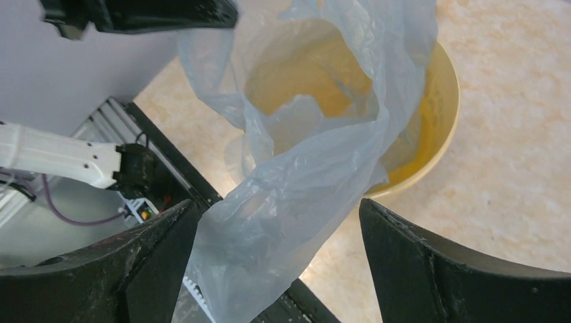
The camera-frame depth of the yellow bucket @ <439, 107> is 342 mm.
